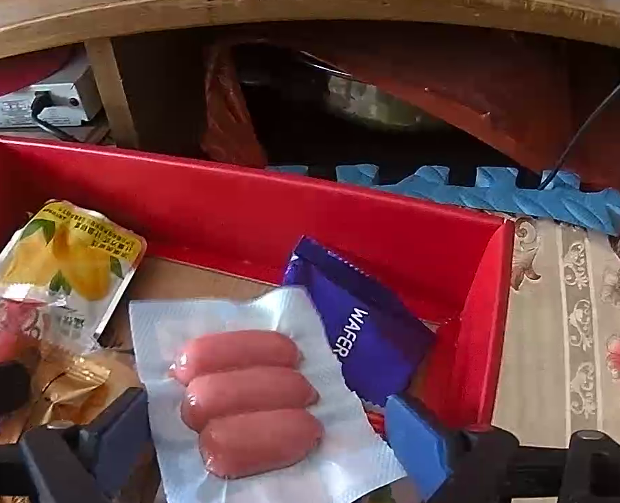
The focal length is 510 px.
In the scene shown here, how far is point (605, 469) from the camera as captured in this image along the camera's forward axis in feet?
0.240

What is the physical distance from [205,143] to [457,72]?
174 mm

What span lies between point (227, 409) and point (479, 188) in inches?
9.11

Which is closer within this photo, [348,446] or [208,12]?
[348,446]

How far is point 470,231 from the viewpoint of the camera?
0.201 meters

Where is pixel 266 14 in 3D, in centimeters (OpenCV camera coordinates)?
(-1.8, -10.9, 21.6)

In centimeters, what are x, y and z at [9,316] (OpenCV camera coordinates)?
(-10.9, 2.3, 16.1)

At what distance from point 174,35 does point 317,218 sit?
0.181 m

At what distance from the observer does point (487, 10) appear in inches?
8.14

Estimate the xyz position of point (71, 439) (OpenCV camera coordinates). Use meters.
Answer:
(-0.047, 0.037, 0.089)

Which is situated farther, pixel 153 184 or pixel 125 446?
pixel 153 184

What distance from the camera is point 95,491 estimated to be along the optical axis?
0.066 m

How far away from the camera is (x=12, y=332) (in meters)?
0.159

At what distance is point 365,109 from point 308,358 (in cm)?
25.7

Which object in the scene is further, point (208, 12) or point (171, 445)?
point (208, 12)

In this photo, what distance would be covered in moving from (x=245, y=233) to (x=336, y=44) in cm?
15.1

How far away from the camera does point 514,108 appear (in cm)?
30.9

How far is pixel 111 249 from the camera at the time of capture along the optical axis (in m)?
0.253

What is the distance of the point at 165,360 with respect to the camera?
0.470ft

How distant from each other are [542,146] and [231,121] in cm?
20.8

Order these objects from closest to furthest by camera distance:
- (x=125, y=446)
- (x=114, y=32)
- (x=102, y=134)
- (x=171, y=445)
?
(x=125, y=446)
(x=171, y=445)
(x=114, y=32)
(x=102, y=134)

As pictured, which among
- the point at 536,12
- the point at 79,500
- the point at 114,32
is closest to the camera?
the point at 79,500

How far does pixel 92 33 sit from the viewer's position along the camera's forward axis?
0.224m
